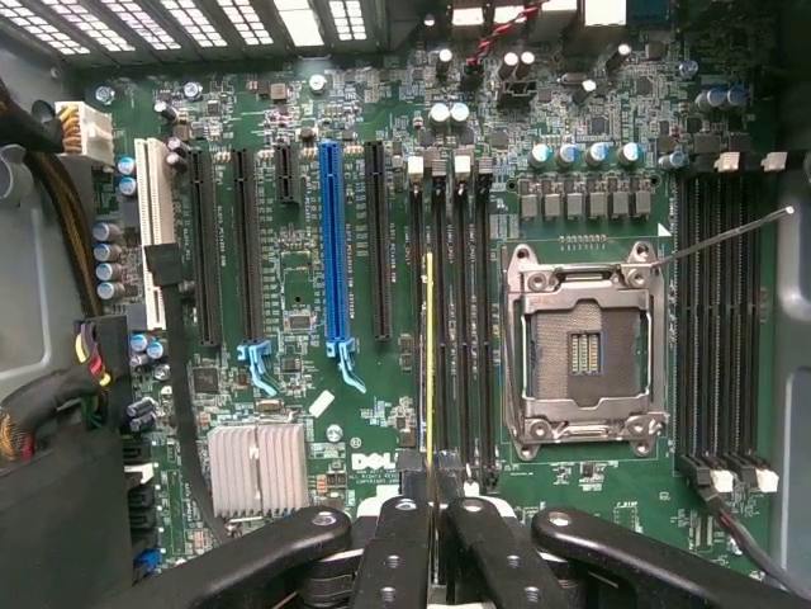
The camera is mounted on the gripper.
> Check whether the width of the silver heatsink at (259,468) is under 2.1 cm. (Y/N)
N.
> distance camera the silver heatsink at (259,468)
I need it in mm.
238 mm, roughly.
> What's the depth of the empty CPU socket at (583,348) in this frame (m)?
Its depth is about 0.235 m.
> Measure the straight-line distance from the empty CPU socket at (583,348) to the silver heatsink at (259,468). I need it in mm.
Just about 165 mm.
